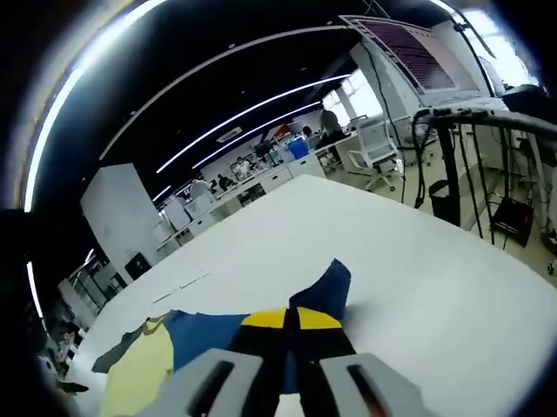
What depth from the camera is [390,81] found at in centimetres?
227.6

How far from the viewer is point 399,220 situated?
26.5 cm

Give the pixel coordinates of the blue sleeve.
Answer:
[318, 291]

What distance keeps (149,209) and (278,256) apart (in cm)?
346.7

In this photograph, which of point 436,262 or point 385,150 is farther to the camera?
point 385,150

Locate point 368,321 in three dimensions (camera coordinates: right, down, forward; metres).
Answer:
(0.080, 0.101, 0.154)

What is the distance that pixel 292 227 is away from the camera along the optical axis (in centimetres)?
46.1

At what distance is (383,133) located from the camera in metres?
1.839

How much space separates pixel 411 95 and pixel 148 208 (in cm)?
546.7

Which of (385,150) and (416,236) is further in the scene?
(385,150)

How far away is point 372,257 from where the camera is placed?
232mm

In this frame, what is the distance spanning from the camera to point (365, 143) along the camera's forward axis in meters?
1.909

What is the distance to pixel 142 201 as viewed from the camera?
100.41 inches

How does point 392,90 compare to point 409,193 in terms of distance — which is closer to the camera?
point 409,193

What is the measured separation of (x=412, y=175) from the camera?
2084 mm

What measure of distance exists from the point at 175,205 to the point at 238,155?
4.012 metres

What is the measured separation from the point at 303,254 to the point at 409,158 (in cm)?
334.2

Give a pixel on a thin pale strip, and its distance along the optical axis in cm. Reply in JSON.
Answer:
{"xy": [178, 287], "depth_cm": 47.5}

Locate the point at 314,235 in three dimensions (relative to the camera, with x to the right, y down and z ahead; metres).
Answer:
(0.051, 0.028, 0.369)
